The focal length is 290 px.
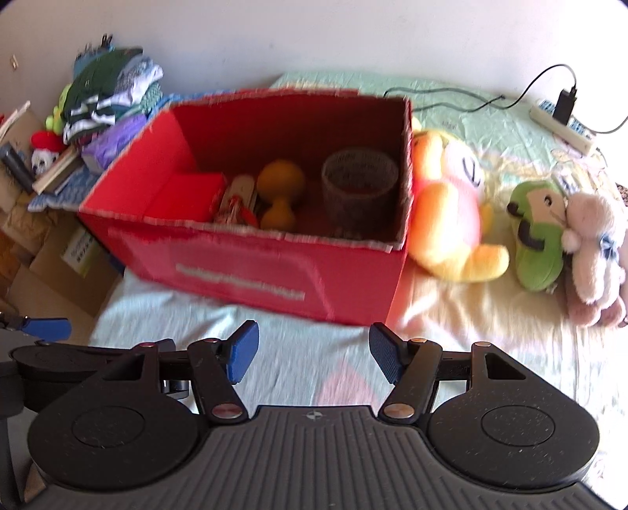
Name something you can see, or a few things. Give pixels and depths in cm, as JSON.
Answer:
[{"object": "bed", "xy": [491, 314], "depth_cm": 24.7}]

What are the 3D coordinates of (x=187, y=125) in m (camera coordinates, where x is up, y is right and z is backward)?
(0.167, -0.167, -0.329)

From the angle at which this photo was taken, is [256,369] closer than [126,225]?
No

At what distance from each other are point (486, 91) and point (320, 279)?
62.6 centimetres

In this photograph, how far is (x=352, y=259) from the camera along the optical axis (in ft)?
0.540

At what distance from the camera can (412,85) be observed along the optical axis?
0.525 metres

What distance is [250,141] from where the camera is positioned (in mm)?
337

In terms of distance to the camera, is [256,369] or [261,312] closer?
[256,369]

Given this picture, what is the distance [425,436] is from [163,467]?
1.98 inches

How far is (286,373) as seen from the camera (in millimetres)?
240

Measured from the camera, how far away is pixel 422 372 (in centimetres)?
7.2

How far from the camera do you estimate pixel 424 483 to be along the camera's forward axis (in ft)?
0.114

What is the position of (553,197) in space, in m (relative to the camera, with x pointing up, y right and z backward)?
(0.060, 0.253, -0.232)

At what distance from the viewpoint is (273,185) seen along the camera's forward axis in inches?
12.08

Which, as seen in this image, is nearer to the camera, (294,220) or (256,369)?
(256,369)

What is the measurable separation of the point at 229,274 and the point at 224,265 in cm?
1.4

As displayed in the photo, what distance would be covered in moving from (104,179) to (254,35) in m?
0.549

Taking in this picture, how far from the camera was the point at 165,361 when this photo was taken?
80 millimetres
